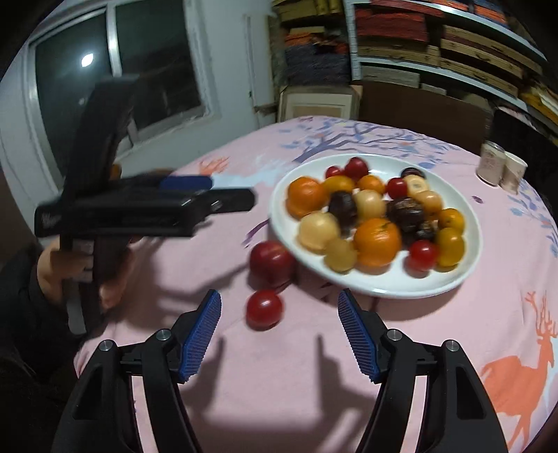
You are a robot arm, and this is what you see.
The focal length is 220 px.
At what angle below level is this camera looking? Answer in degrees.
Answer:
40 deg
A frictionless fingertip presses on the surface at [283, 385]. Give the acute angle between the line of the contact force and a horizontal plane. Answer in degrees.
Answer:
90 deg
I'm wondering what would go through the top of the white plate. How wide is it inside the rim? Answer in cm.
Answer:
25.1 centimetres
